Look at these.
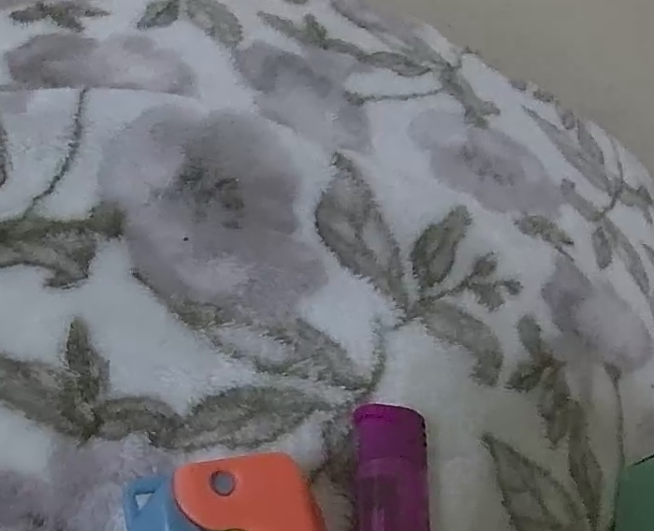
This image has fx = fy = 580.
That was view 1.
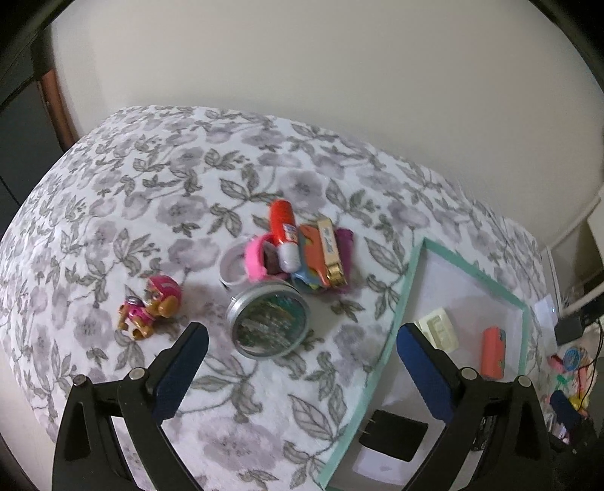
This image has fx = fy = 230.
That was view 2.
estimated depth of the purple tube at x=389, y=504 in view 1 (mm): 131
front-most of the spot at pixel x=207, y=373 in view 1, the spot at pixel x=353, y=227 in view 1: spot at pixel x=207, y=373 in view 1
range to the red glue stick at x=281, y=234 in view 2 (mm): 208
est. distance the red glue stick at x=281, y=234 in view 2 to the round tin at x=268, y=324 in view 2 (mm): 81
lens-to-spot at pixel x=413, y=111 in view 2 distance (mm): 313
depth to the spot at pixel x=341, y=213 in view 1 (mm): 185
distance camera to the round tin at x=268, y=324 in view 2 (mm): 172
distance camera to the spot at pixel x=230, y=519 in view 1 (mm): 103
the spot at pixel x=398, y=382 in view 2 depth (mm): 190
